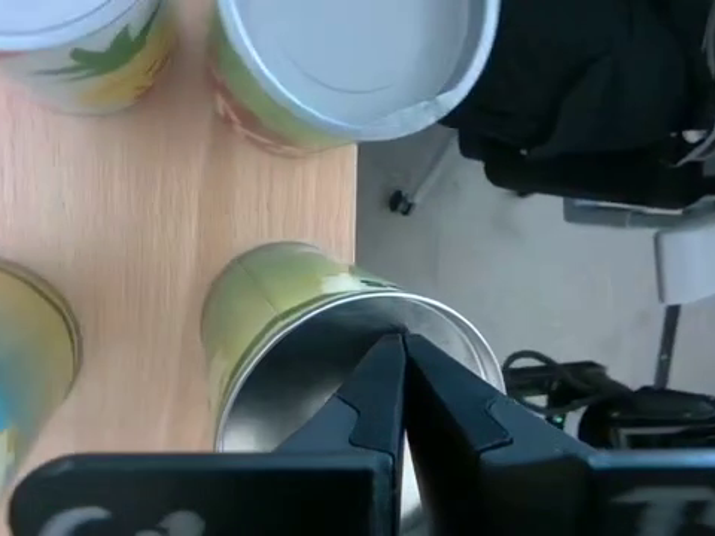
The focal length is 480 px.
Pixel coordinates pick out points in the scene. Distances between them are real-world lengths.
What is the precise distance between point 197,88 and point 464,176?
107.8 centimetres

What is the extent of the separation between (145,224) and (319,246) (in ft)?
0.206

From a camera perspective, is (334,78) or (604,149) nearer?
(334,78)

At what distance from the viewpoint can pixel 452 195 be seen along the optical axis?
1.181 metres

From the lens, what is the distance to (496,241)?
125.0cm

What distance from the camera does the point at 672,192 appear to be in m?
0.791

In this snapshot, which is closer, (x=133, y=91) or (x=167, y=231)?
(x=133, y=91)

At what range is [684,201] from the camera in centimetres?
80.2

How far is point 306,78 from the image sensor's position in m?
0.097

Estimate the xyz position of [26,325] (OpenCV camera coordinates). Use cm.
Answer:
(-9.4, 1.6, 13.5)

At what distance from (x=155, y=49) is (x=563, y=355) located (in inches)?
57.88

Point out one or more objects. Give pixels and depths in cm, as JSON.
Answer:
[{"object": "white-topped can", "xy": [335, 60], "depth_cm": 9.8}]

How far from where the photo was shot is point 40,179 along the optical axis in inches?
6.13

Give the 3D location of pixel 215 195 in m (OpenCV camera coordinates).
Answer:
(-0.051, -0.026, 0.173)

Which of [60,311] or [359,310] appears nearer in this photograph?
[359,310]

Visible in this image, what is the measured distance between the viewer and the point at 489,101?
1.928ft

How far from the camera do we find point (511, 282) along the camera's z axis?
1.292 meters

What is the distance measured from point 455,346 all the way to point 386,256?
1039 mm
